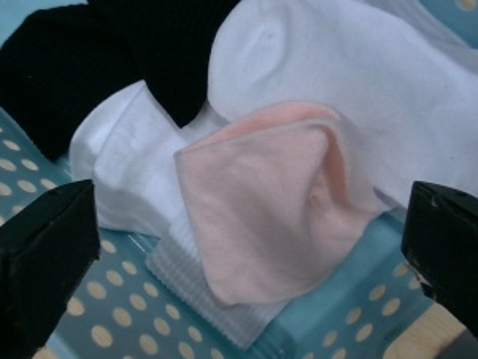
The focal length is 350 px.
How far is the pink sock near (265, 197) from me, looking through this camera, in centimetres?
13.8 centimetres, roughly.
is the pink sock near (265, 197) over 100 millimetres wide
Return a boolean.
false
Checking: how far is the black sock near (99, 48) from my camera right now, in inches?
That's 7.3 inches.
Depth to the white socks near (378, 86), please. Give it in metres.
Around 0.147 metres.
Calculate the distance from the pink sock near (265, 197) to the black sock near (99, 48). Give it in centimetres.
That's roughly 12.4 centimetres.
